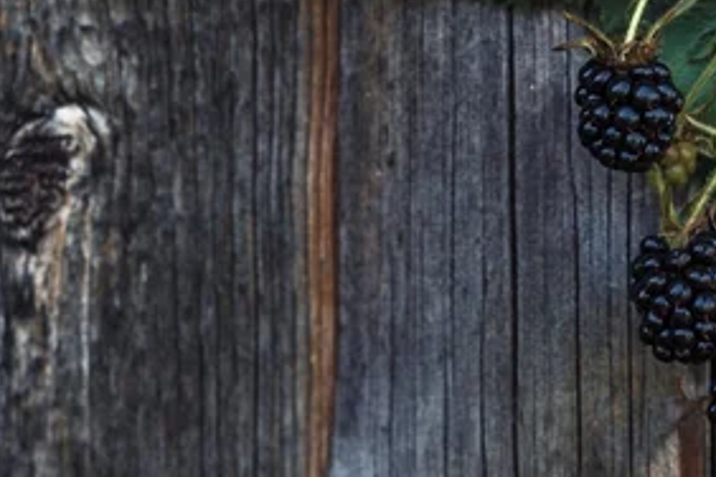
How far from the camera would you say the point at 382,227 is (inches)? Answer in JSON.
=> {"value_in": 19.0}
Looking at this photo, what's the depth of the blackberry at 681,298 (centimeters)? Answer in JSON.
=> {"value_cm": 41.7}
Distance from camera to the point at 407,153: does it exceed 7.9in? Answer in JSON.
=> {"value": true}
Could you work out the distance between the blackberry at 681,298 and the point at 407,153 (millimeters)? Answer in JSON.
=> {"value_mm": 84}
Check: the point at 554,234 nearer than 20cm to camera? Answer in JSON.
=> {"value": false}
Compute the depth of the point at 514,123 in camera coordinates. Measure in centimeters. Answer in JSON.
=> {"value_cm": 48.3}
